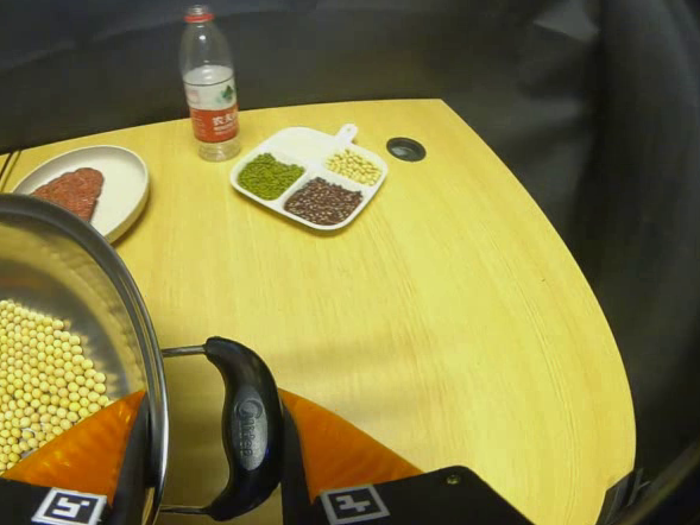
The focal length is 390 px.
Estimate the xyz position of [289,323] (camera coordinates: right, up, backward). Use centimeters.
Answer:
(-5.1, -6.1, -33.0)

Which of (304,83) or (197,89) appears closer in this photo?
(197,89)

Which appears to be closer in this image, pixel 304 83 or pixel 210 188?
pixel 210 188

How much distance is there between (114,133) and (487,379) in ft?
2.071

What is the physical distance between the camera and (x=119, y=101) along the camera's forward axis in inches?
17.91

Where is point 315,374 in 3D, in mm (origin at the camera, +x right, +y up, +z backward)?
(-23, -104, -304)

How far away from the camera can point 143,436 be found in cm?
9.4

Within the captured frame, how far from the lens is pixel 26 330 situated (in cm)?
15.7

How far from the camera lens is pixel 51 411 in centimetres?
13.6

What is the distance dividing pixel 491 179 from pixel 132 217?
1.503ft

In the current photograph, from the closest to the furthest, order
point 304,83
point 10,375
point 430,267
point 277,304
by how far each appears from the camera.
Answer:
1. point 10,375
2. point 277,304
3. point 430,267
4. point 304,83

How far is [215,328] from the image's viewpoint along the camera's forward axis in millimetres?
316

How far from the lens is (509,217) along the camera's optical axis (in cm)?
44.9

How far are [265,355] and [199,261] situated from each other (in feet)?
0.432

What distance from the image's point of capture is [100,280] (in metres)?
0.141

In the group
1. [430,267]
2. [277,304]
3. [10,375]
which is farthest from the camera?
[430,267]

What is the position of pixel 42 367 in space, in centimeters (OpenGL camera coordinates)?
(-15.7, -7.0, -14.8)

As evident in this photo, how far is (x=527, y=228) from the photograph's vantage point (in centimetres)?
44.3

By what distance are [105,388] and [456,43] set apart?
68.0cm

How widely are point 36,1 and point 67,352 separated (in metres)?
0.529

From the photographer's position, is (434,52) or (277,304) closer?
(277,304)

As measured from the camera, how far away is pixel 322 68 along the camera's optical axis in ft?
1.709

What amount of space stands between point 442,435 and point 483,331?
0.375 ft
